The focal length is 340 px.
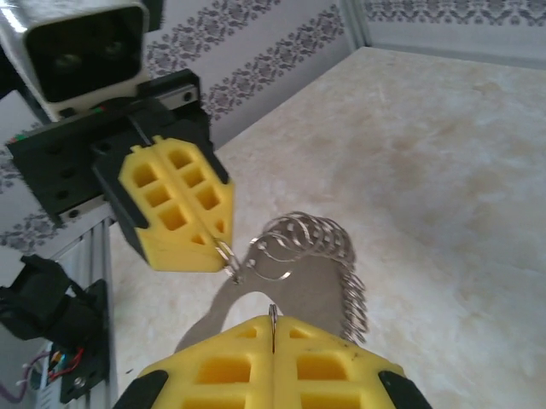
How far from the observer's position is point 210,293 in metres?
0.454

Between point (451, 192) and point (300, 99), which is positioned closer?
point (451, 192)

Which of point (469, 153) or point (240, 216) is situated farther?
point (240, 216)

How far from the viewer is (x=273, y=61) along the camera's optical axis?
760mm

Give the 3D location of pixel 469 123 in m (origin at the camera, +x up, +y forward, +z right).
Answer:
(0.114, 0.452, 0.267)

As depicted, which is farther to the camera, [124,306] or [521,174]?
[124,306]

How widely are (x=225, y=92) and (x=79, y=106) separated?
624 mm

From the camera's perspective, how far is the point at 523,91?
17.63 inches

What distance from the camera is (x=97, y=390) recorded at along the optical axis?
0.425m

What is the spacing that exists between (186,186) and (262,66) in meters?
0.676

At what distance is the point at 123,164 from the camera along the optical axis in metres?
0.149

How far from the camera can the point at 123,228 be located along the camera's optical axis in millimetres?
163

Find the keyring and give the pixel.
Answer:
(317, 249)

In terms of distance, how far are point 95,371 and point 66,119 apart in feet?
1.347

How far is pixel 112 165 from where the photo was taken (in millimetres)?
147

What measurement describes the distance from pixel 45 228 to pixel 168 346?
1.580 feet

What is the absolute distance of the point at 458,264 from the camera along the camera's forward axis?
1.078ft

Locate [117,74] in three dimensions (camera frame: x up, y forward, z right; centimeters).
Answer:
(5.8, 14.3, -6.7)
